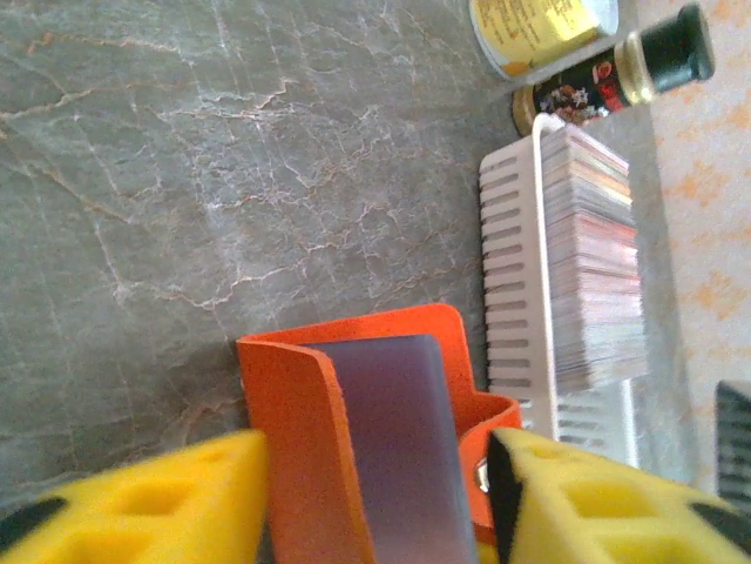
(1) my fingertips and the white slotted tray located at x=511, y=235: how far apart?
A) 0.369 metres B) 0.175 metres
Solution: B
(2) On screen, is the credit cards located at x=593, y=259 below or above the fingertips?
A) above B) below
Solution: A
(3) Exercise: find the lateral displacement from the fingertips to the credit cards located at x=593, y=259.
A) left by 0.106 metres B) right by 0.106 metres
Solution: B
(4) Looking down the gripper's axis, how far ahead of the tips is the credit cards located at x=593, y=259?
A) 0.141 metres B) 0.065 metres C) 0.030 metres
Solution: A
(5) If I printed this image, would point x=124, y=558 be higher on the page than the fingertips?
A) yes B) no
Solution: B
